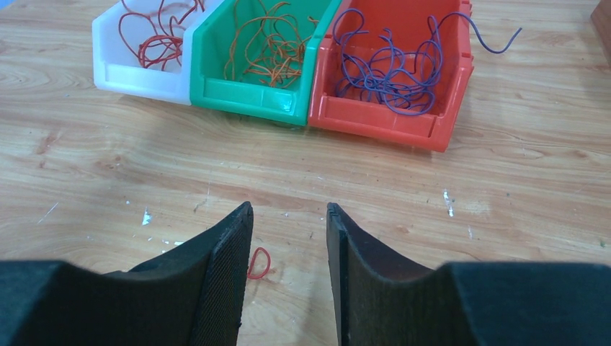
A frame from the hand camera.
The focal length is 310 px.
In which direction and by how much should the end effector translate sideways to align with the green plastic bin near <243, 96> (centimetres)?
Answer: left by 5.0 cm
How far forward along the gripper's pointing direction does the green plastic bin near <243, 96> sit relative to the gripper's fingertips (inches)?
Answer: 6.2 in
